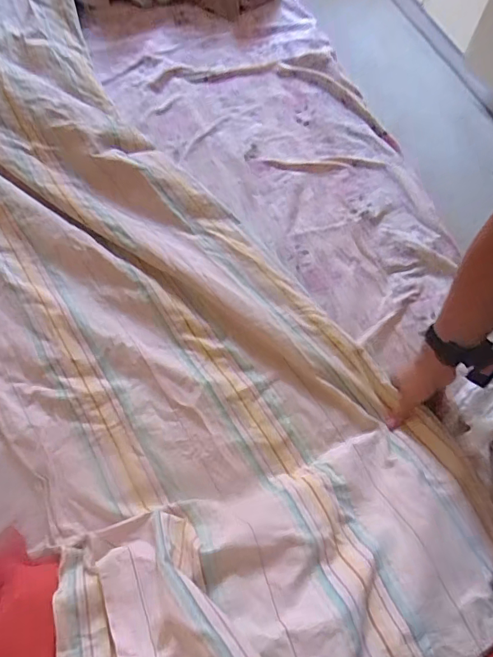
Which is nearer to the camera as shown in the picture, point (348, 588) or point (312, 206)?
point (348, 588)

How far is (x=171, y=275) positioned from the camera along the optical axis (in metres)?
0.774

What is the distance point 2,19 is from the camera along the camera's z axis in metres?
0.932

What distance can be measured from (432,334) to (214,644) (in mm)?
445

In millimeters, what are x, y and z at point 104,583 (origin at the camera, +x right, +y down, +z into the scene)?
(-162, 291, 488)

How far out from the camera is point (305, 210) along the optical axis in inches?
33.64

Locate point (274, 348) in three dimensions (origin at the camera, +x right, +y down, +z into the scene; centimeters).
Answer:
(4.5, 3.2, 71.6)

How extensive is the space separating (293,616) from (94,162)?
31.32 inches

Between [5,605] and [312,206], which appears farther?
[312,206]

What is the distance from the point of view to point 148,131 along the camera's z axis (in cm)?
90.5

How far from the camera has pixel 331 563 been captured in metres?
0.522

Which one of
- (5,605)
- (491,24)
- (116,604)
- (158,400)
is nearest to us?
(116,604)

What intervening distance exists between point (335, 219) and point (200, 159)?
302mm

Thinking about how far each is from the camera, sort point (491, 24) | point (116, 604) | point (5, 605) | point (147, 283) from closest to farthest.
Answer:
point (116, 604)
point (5, 605)
point (147, 283)
point (491, 24)

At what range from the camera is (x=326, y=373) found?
703mm

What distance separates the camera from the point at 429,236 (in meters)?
0.802

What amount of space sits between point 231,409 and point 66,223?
0.455 meters

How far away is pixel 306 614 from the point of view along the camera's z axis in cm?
46.5

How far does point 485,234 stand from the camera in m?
0.484

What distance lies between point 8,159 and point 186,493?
715 mm

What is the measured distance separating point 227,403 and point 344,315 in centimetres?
26.1

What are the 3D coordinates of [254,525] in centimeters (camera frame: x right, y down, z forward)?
(0.9, 24.2, 53.4)

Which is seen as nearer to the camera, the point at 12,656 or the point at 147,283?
the point at 12,656
